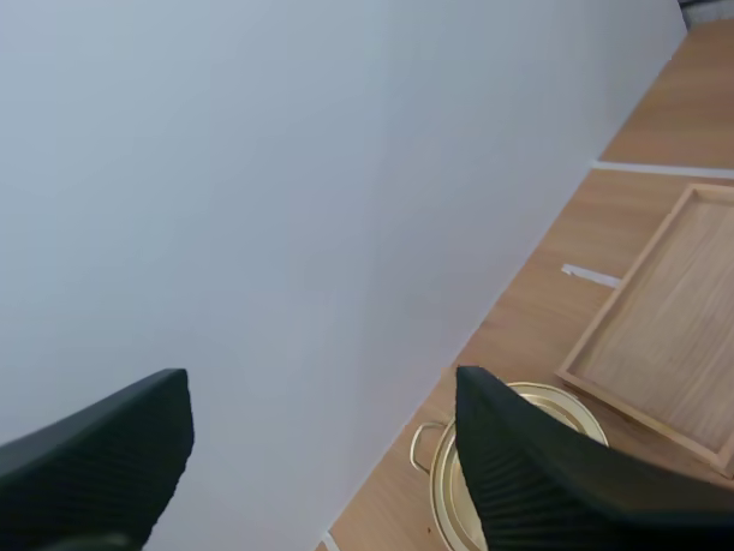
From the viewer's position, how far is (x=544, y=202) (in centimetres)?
61.8

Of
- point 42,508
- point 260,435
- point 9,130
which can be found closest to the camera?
point 42,508

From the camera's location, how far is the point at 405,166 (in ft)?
1.64

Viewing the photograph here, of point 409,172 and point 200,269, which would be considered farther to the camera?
point 409,172

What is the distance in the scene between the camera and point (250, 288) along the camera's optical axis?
45.1cm

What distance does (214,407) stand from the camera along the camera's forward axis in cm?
46.7

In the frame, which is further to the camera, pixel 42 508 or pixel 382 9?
pixel 382 9

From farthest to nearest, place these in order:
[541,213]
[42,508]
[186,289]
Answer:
[541,213] > [186,289] > [42,508]

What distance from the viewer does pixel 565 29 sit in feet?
1.83

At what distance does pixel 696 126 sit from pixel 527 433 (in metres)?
0.66

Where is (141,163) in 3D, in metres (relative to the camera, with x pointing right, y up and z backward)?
(-0.182, 0.090, -0.376)

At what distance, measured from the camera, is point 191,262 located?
1.369 ft

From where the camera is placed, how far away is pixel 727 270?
44.0cm

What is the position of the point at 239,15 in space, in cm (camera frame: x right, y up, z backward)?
(-10.5, 21.6, -38.2)

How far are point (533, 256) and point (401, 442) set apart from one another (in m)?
0.30

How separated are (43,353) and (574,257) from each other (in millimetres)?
565

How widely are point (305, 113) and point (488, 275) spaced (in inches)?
12.33

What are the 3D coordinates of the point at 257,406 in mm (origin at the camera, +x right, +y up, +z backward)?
(-114, -137, -490)

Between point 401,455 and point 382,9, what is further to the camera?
point 401,455

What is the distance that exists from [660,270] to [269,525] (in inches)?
20.36

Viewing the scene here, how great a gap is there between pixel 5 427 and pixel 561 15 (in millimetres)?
705

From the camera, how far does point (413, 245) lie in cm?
53.3

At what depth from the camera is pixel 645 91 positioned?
658 millimetres
